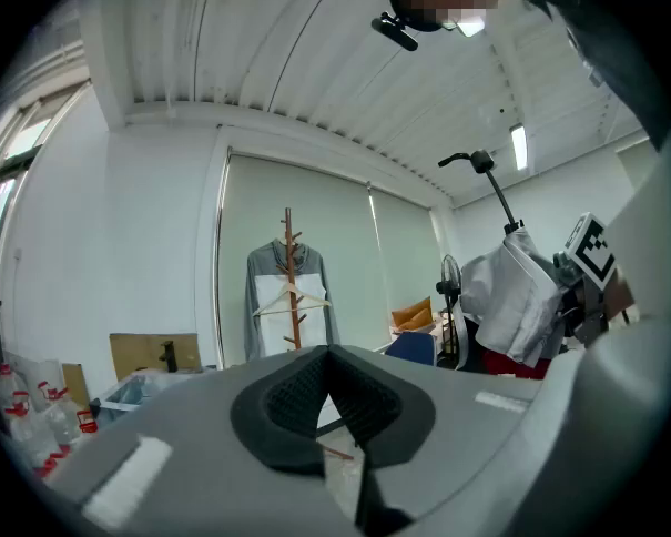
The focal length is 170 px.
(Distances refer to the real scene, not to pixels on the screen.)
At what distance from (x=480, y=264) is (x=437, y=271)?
3.146 metres

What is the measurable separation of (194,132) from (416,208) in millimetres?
3408

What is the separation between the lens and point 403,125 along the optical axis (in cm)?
154.8

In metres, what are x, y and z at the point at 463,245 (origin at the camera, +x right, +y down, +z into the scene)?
(2.929, -0.499, 3.330)

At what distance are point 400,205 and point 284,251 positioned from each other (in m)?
2.384

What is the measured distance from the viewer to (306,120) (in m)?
1.405

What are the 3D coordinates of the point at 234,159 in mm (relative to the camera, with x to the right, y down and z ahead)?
(-956, -1041, 1264)

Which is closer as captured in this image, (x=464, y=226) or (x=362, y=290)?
(x=362, y=290)

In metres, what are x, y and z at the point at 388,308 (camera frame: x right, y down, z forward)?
(0.646, 0.493, 1.969)

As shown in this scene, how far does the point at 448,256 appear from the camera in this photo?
1.889m

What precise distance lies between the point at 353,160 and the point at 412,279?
5.986ft

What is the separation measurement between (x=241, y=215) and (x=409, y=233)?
241.1 cm

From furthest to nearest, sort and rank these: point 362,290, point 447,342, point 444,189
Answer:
point 444,189 → point 447,342 → point 362,290

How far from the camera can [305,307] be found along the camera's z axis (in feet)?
3.046

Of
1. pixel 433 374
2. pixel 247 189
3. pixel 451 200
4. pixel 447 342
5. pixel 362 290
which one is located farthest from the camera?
pixel 451 200

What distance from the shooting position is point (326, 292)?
1.011 meters

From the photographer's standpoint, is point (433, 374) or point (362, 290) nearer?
point (433, 374)

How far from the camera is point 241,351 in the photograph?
1046mm

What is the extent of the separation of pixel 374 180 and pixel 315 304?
79.09 inches

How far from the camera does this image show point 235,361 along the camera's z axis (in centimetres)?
100.7

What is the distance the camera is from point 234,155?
4.150ft

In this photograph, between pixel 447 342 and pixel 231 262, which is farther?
pixel 447 342

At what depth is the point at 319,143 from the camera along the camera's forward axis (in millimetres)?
1546
